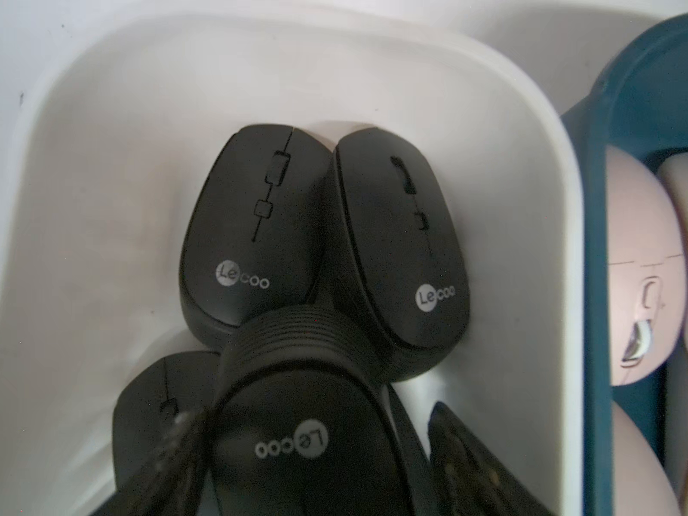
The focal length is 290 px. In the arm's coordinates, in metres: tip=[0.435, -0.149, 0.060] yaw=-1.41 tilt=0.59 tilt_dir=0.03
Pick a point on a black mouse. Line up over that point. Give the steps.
Black mouse: at (300, 447)
Going straight down, the gripper lands at: (318, 416)
Gap right in the image ≈ -0.007 m
Gap up in the image ≈ 0.000 m
Image right, in the arm's axes = (cos(yaw), sin(yaw)) = (cos(-1.41), sin(-1.41)) = (0.160, -0.987)
Image up, in the arm's axes = (-sin(yaw), cos(yaw)) = (0.987, 0.160)
Move = gap right × image right + gap up × image up = -0.007 × (0.160, -0.987) + 0.000 × (0.987, 0.160) = (-0.001, 0.007) m
New position = tip + move = (0.435, -0.149) + (-0.001, 0.007) = (0.434, -0.142) m
Distance to move = √((-0.001)² + 0.007²) = 0.007 m
Lined up before moving (within 0.02 m)? 0.007 < 0.02, so yes
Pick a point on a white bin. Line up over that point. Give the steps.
White bin: at (549, 223)
Going straight down, the gripper lands at: (318, 416)
Gap right in the image ≈ 0.069 m
Gap up in the image ≈ 0.057 m
Image right, in the arm's axes = (cos(yaw), sin(yaw)) = (cos(-1.41), sin(-1.41)) = (0.160, -0.987)
Image up, in the arm's axes = (-sin(yaw), cos(yaw)) = (0.987, 0.160)
Move = gap right × image right + gap up × image up = 0.069 × (0.160, -0.987) + 0.057 × (0.987, 0.160) = (0.067, -0.059) m
New position = tip + move = (0.435, -0.149) + (0.067, -0.059) = (0.502, -0.208) m
Distance to move = √(0.067² + (-0.059)²) = 0.089 m
Lined up before moving (within 0.02 m)? 0.089 ≥ 0.02, so no
